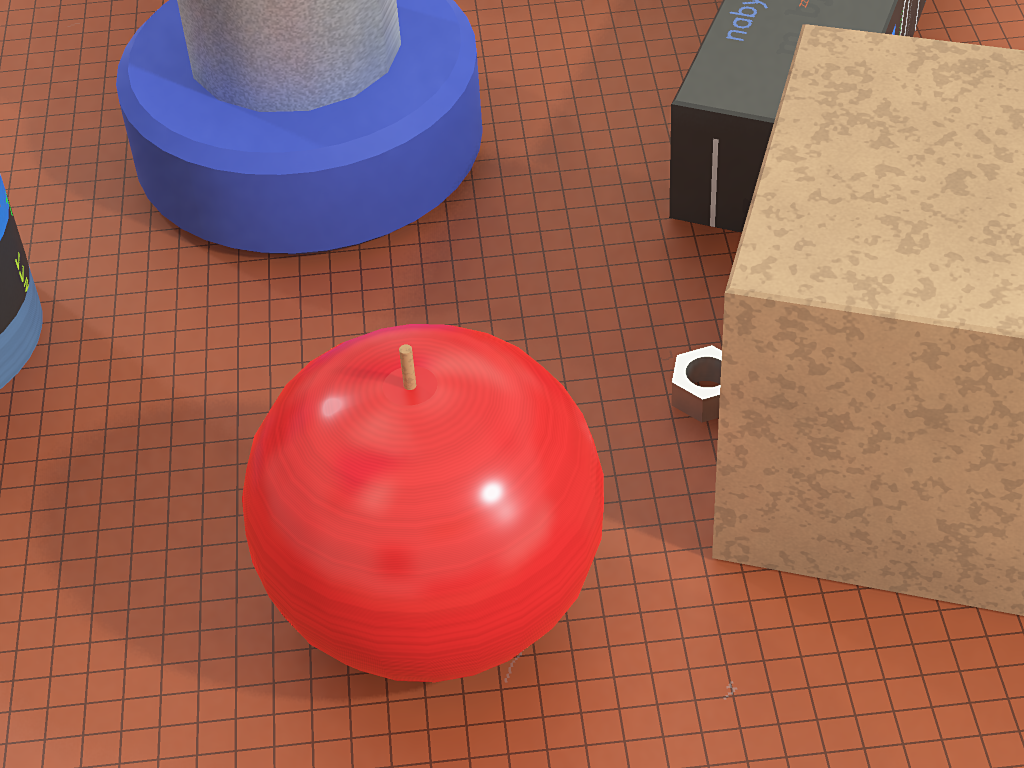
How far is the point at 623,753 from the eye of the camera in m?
0.388

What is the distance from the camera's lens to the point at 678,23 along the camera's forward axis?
567 millimetres

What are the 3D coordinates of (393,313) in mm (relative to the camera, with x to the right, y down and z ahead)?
(-31, -18, 484)

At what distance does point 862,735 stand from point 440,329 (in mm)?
122

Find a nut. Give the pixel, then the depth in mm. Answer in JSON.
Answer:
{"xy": [693, 373], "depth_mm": 458}

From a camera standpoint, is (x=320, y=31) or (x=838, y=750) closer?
(x=838, y=750)

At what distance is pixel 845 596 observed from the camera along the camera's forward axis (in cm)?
41.3

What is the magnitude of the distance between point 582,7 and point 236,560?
231 millimetres

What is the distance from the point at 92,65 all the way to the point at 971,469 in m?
0.312

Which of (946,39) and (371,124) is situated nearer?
(371,124)

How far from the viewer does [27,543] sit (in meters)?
0.435

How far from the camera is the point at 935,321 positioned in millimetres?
353

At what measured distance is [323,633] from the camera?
37.2 cm

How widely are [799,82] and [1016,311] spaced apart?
0.081 metres

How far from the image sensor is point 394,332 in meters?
0.384

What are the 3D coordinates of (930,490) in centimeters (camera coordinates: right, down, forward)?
(8.7, 2.2, 38.6)

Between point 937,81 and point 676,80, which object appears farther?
point 676,80

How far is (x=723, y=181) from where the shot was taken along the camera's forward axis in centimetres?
48.8
